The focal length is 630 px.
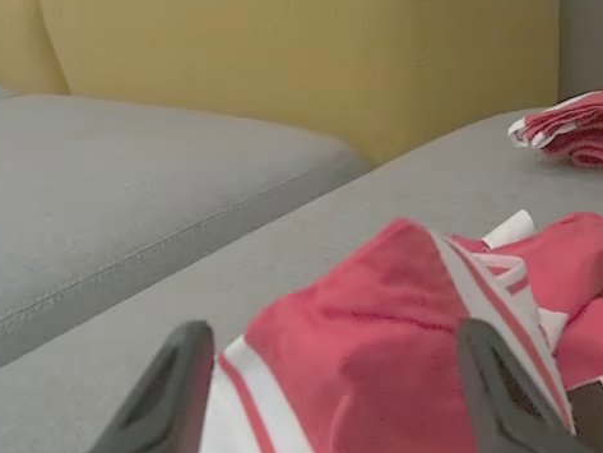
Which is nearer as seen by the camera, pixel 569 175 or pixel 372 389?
pixel 372 389

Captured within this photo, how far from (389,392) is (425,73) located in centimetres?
65.1

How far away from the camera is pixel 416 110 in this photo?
0.756m

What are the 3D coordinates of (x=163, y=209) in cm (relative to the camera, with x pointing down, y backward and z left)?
(-1.5, -62.9, 13.6)

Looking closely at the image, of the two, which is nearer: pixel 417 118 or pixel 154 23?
pixel 417 118

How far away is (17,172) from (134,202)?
0.222 meters

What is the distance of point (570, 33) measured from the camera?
34.84 inches

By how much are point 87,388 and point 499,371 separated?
0.864 ft

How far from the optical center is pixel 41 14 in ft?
5.023

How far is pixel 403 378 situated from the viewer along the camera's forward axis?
0.136 meters

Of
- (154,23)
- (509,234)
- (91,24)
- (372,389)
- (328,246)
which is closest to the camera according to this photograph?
(372,389)

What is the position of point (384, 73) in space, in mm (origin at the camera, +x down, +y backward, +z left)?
(-180, -755, -99)

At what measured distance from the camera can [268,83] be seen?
0.916 meters

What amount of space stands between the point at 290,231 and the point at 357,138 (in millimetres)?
396

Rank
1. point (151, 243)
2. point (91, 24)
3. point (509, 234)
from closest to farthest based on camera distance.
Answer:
point (509, 234) → point (151, 243) → point (91, 24)

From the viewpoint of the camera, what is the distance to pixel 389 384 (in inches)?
5.33

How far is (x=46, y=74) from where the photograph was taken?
1.616m

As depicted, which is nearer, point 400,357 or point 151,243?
point 400,357

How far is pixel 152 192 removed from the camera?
2.160 feet

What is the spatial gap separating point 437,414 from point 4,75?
1962mm

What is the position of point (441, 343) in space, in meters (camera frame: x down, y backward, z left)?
(0.026, -0.136, -0.031)

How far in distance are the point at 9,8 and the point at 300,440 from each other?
1.733 m

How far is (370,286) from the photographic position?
0.141m
